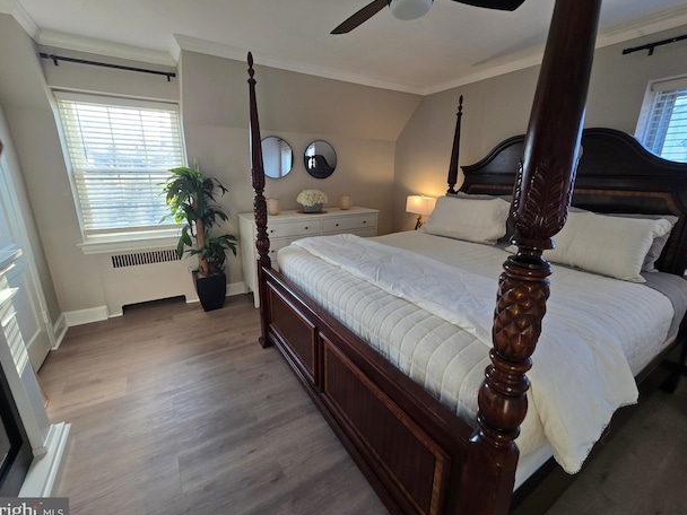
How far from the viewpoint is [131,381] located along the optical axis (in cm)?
204

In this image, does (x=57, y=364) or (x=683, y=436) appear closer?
(x=683, y=436)

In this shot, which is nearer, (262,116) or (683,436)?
(683,436)

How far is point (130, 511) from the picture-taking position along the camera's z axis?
4.20 ft

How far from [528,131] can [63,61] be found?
339 centimetres

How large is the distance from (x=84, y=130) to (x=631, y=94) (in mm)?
4457

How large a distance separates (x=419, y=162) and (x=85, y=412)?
3951 millimetres

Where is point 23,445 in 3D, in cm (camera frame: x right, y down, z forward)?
(-146, 85, 134)

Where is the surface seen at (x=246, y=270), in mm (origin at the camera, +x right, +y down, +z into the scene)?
(-1112, 147, 3389)

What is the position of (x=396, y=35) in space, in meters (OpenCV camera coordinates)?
(0.40, -1.68, 2.23)

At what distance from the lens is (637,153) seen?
6.89 ft

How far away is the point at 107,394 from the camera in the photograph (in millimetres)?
1912

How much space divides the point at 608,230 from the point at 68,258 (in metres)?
4.20

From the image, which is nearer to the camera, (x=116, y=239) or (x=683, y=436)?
(x=683, y=436)

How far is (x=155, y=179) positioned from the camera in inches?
116

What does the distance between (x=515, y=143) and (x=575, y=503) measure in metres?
2.67

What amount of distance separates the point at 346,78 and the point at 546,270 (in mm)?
3163

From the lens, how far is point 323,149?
12.0ft

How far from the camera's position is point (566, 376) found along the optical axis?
0.93 meters

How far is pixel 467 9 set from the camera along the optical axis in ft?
6.13

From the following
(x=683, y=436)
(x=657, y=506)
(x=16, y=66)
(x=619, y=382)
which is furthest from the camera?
(x=16, y=66)

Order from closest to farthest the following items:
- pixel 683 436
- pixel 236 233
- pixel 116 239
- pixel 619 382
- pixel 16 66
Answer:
pixel 619 382 → pixel 683 436 → pixel 16 66 → pixel 116 239 → pixel 236 233

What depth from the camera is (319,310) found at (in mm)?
1636
